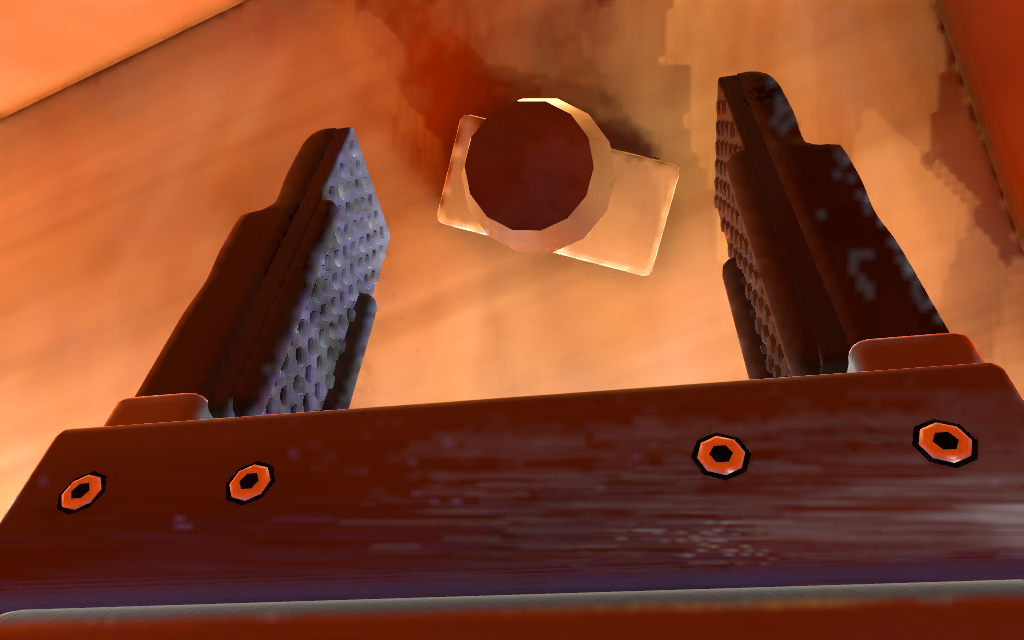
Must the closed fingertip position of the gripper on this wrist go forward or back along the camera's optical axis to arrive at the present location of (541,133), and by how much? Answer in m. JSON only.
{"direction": "back", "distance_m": 0.020}

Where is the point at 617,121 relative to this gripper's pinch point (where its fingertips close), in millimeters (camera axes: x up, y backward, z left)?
(24, -55, -25)

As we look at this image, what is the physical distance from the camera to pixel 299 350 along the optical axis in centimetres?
11.2

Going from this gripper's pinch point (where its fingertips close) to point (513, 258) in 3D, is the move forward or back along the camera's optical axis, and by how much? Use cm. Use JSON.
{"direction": "forward", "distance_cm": 6.3}

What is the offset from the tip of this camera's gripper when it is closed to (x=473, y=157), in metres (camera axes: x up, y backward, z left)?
(-0.003, 0.017, 0.013)

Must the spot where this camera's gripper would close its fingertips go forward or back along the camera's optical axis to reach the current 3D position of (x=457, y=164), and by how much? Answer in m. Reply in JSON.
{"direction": "forward", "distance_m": 0.042}

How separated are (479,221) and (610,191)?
0.027 meters

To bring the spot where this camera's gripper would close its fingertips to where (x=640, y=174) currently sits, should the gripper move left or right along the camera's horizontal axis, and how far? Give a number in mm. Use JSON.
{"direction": "right", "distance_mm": 28}

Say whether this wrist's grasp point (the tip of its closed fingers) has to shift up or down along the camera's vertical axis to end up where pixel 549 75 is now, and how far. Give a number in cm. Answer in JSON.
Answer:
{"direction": "up", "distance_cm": 3.8}

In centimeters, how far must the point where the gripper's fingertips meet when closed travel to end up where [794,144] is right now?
5.4

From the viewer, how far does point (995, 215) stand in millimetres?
193

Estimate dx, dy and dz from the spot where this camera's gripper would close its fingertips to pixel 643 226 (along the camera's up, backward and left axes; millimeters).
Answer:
(-8, -37, -29)

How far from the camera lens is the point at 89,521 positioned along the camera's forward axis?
0.222 feet

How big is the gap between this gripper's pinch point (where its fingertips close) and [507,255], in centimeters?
6.5

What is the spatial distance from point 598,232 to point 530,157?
0.062 metres

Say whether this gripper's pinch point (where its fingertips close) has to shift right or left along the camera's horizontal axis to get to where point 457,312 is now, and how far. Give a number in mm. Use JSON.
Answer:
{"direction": "left", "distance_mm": 22}

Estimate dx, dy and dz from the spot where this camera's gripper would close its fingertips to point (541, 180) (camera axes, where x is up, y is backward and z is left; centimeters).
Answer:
(-0.7, 2.0, 0.0)

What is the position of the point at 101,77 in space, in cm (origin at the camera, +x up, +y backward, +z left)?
(7.6, -22.6, 12.9)

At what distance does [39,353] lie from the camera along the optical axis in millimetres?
238
